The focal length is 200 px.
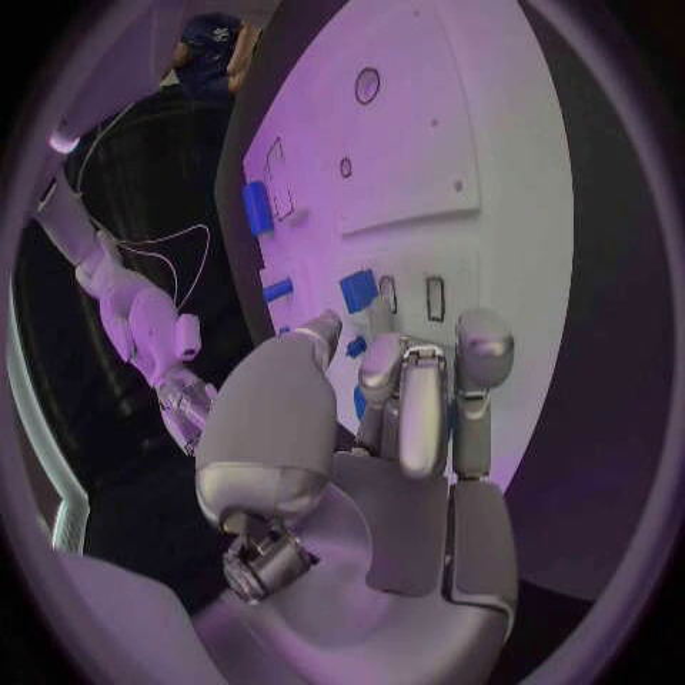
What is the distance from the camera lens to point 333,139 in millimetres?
121

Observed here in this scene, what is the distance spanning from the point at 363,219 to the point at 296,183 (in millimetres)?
88

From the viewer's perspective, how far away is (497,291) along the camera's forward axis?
0.089 m

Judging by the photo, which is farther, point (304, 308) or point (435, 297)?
point (304, 308)

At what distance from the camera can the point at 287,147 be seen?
15.6cm

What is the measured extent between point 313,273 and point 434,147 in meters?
0.160

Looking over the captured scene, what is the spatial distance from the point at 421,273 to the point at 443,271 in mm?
15

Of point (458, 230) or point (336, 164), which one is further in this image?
point (336, 164)

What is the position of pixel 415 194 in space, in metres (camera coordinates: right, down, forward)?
(0.041, -0.069, 0.098)

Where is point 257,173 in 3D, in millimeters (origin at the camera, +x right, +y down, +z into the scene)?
(-128, -199, 229)

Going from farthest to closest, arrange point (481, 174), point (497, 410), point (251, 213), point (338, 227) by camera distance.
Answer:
point (251, 213) → point (338, 227) → point (497, 410) → point (481, 174)

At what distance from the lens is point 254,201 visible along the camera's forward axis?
219 mm

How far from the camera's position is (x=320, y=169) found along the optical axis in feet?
0.470

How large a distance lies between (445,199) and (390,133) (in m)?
0.048

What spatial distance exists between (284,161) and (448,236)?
171 mm

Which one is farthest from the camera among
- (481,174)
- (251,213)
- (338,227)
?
(251,213)

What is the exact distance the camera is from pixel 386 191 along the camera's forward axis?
0.111 meters

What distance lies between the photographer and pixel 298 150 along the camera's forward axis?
0.150 m

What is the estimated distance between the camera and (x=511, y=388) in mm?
99

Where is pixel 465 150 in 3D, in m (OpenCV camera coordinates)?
(0.060, -0.077, 0.068)

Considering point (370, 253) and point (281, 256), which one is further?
point (281, 256)

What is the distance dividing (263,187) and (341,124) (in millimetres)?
159

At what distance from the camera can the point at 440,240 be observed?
0.104m
